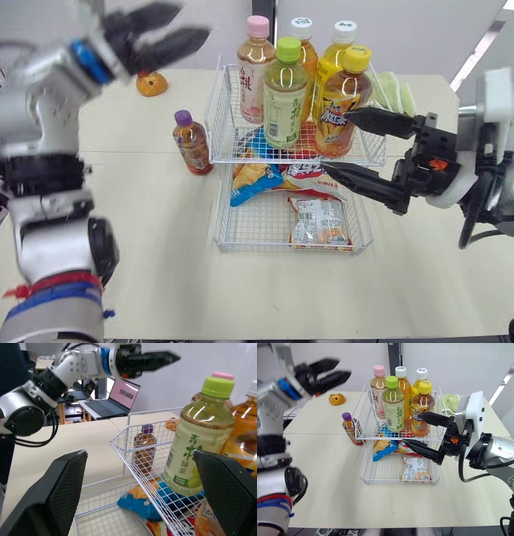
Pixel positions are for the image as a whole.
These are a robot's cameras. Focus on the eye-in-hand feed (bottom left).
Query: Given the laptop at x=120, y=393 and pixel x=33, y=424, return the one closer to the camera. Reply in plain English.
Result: Pixel x=33, y=424, I think.
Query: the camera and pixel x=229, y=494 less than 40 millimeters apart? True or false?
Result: false
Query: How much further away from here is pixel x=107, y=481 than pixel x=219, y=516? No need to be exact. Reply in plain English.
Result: The gap is 352 millimeters.
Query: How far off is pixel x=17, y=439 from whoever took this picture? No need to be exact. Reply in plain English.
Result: Around 306 millimeters.
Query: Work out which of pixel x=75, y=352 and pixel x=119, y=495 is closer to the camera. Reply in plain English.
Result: It's pixel x=75, y=352.
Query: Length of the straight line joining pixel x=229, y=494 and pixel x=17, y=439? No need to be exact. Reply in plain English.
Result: It comes to 357 millimeters.
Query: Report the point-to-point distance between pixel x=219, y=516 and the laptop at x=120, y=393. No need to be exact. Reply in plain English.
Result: I'd say 1235 millimeters.
